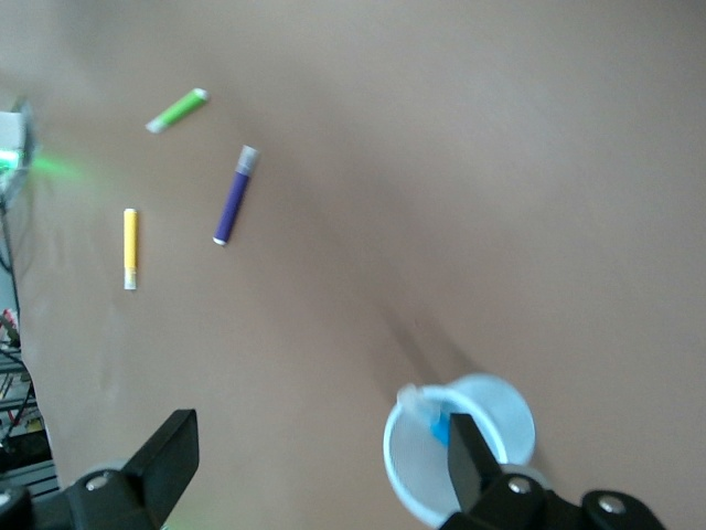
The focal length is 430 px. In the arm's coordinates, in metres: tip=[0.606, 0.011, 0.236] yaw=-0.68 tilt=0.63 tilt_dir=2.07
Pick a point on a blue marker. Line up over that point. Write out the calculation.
Blue marker: pixel (248, 155)
Spot straight below the gripper: (497, 361)
Error right in the picture ≈ -0.298 m
Error up in the picture ≈ 0.244 m
Picture right, in the arm's axes = (cos(yaw), sin(yaw)) = (cos(-0.68), sin(-0.68)) = (0.778, -0.629)
Picture up, in the arm's axes = (-sin(yaw), cos(yaw)) = (0.629, 0.778)
Move = error right · picture right + error up · picture up = -0.298 · (0.778, -0.629) + 0.244 · (0.629, 0.778) = (-0.078, 0.377) m
Target = tip + move = (0.606, 0.011) + (-0.078, 0.377) = (0.528, 0.388) m
Length of the move = √((-0.078)² + 0.377²) = 0.385 m
Lined up already (within 0.02 m)? 0.385 ≥ 0.02, so no
